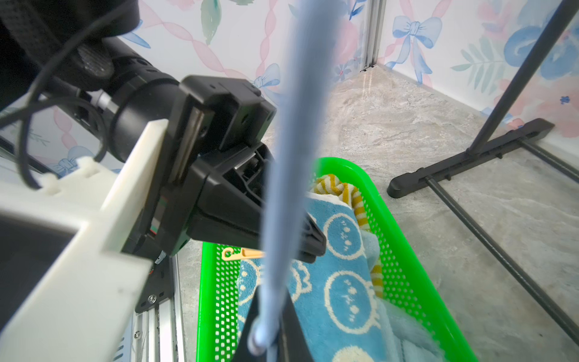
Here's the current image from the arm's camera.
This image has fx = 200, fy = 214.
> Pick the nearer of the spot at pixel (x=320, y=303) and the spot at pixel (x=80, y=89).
Checking the spot at pixel (x=320, y=303) against the spot at pixel (x=80, y=89), the one with less depth is the spot at pixel (x=80, y=89).
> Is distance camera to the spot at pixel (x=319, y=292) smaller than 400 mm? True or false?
True
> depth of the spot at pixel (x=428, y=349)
Measured from the camera, the spot at pixel (x=428, y=349) is 192 mm away.
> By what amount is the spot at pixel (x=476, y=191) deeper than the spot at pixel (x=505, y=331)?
The depth gap between the spot at pixel (x=505, y=331) and the farther spot at pixel (x=476, y=191) is 104 mm.
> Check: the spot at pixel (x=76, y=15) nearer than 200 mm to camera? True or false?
True
